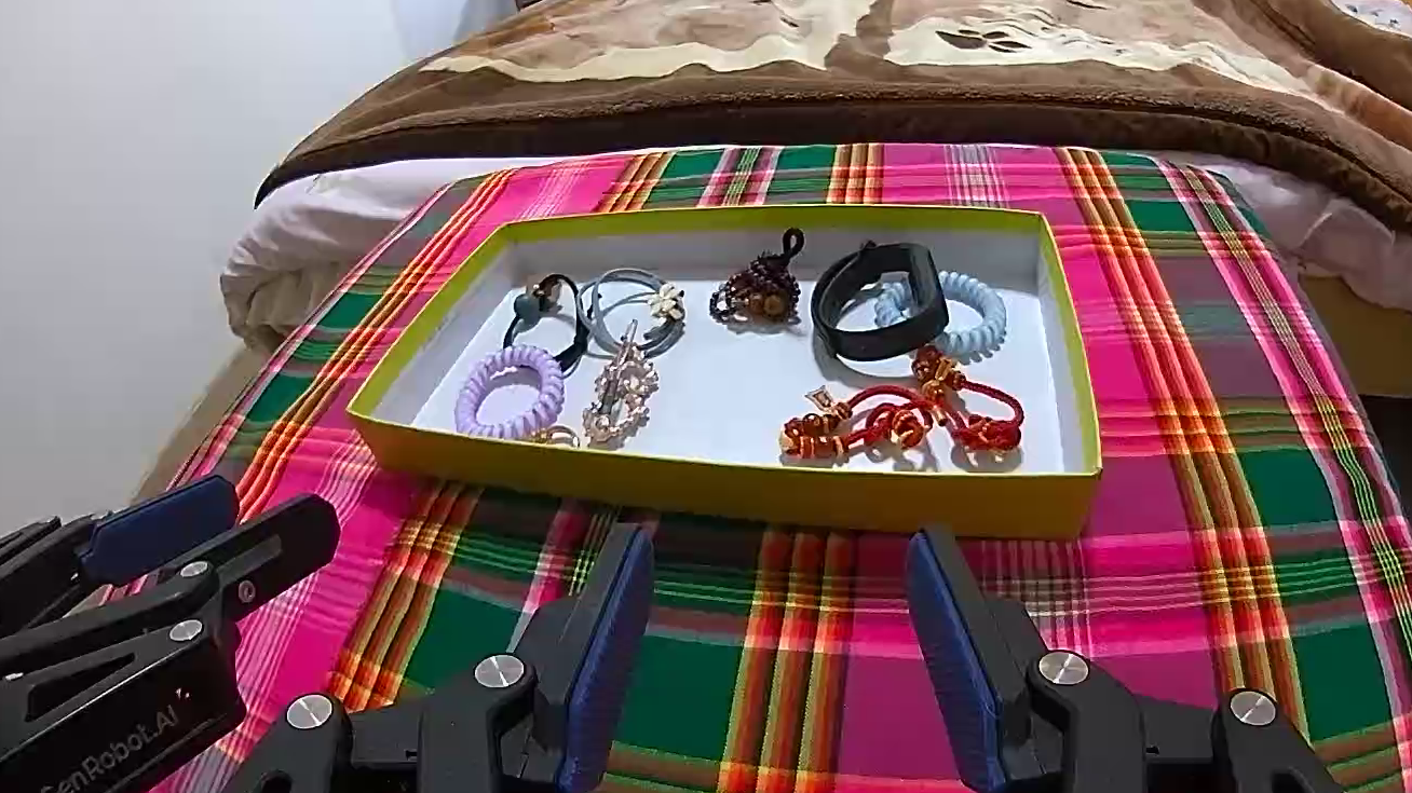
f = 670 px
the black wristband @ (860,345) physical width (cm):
5.3
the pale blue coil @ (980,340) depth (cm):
25.4
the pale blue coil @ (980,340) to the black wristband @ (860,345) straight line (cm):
4.9
